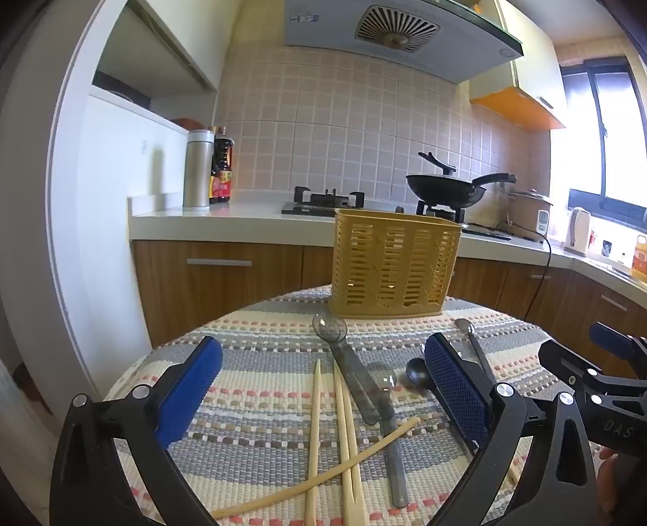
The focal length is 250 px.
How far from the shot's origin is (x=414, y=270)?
344mm

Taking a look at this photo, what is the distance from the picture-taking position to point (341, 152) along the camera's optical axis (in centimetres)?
102.8

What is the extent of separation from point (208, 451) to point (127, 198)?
1.722 ft

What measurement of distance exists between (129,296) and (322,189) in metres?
0.85

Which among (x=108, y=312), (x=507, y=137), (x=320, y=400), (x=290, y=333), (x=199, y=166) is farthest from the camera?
(x=507, y=137)

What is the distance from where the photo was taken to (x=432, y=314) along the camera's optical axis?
1.226 feet

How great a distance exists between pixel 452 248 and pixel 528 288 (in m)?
0.60

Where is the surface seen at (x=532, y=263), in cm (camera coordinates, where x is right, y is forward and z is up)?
(66.9, 60.6, 0.4)

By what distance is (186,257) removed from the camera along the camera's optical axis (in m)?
0.49

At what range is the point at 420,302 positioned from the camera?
0.36 metres

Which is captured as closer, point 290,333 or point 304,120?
point 290,333

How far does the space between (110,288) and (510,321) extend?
76.2cm

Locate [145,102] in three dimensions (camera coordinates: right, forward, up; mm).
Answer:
(-795, 748, 722)

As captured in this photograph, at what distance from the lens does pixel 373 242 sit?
326mm

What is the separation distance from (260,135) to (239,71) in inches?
13.87

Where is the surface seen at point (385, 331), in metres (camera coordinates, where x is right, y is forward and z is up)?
(0.084, 0.330, -0.094)

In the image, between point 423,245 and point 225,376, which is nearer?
point 225,376

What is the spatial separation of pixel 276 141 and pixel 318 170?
0.22m

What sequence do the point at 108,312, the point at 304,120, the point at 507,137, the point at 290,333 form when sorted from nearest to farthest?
the point at 290,333
the point at 108,312
the point at 304,120
the point at 507,137

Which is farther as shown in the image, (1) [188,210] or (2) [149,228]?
(1) [188,210]

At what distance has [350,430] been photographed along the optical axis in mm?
174

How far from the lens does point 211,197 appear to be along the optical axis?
30.10 inches

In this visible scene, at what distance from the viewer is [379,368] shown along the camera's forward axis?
0.26 metres
